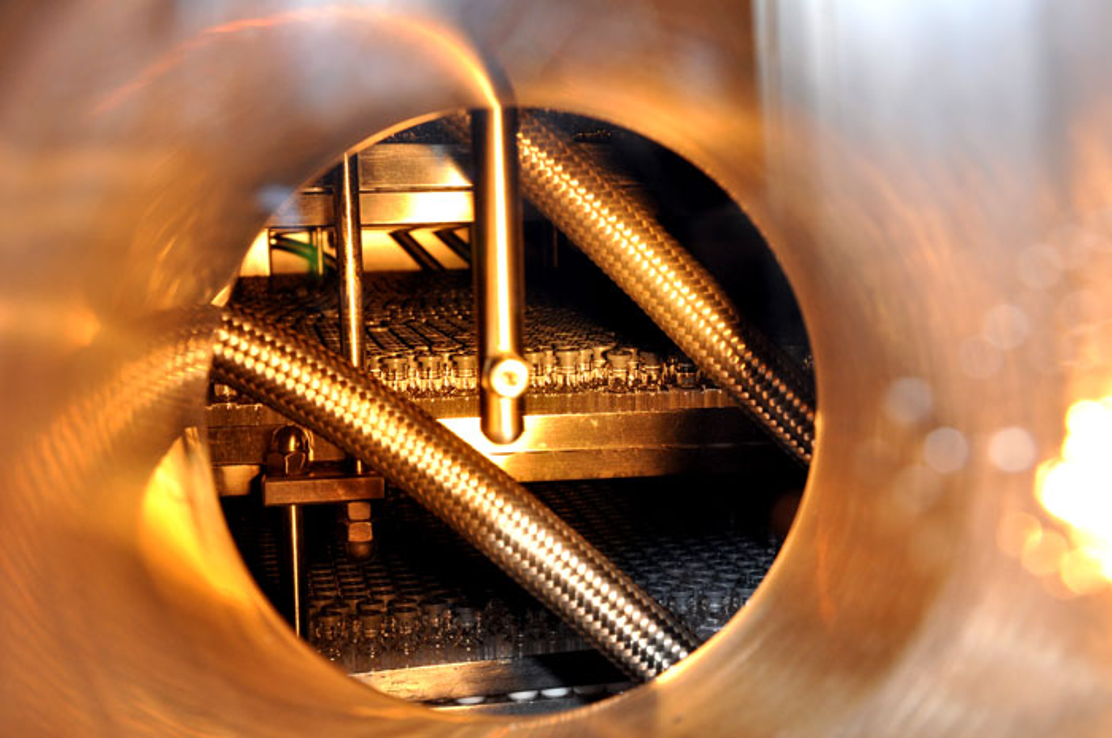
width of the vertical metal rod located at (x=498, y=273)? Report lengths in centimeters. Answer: ~2.0 cm
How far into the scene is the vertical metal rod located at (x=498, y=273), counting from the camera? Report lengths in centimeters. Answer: ~79.5 cm
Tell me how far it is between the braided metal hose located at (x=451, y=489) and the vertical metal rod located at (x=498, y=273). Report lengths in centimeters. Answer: ~17.5 cm
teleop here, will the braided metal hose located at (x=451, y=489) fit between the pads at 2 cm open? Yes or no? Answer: no
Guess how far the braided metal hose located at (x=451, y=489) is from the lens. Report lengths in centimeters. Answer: ~93.6 cm
